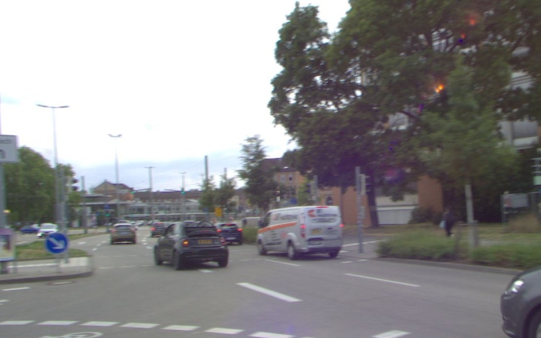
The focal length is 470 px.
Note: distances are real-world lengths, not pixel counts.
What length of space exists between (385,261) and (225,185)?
2782 centimetres

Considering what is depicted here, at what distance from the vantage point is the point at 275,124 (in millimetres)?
36817

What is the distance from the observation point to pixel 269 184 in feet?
104

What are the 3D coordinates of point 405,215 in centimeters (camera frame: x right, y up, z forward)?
(1339, -435, 4498)

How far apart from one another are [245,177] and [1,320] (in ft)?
75.0

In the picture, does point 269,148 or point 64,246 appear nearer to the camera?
point 64,246

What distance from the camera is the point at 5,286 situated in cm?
1216

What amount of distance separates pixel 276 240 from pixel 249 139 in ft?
45.2

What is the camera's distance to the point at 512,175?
98.9 ft

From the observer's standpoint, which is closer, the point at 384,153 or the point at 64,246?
the point at 64,246

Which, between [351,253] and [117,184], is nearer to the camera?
[351,253]

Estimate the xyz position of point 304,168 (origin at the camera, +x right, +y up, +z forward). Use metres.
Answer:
(2.57, 0.06, 34.96)

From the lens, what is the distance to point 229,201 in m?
42.5

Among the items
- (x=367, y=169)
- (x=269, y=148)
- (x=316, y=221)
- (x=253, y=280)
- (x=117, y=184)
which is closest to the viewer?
(x=253, y=280)

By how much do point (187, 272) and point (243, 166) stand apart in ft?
57.7

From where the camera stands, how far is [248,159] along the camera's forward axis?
31.6 meters

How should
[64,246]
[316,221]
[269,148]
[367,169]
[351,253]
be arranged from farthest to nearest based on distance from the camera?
[367,169]
[269,148]
[351,253]
[316,221]
[64,246]

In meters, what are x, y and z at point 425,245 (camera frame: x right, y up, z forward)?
(5.06, -2.36, 14.65)

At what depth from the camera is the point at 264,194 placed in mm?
31014

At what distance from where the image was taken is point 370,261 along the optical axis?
16.0 metres

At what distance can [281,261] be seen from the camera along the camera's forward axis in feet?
55.7

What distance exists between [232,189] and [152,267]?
85.1ft

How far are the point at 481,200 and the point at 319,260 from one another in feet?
73.8
